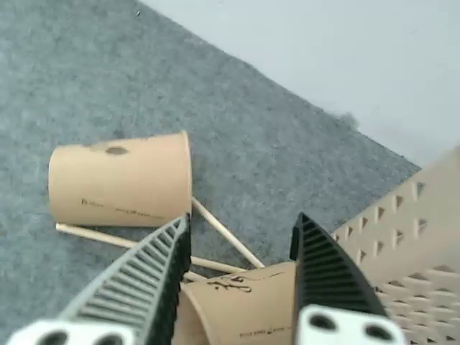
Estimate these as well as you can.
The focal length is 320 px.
[request] Determine the physical width of the brown paper cup at column 130, row 182.
(A) 57 mm
(B) 40 mm
(C) 81 mm
[reply] A
[request] Figure out the length of the brown paper cup at column 130, row 182.
(A) 367 mm
(B) 87 mm
(C) 179 mm
(D) 753 mm
[reply] B
[request] For the tan paper cup at column 243, row 308 and the brown paper cup at column 130, row 182, whose distance to the camera is larger?
(A) the tan paper cup
(B) the brown paper cup
[reply] B
[request] Checking: how far is the brown paper cup at column 130, row 182 from the tan paper cup at column 243, row 308?
(A) 58 mm
(B) 181 mm
(C) 320 mm
(D) 103 mm
[reply] D
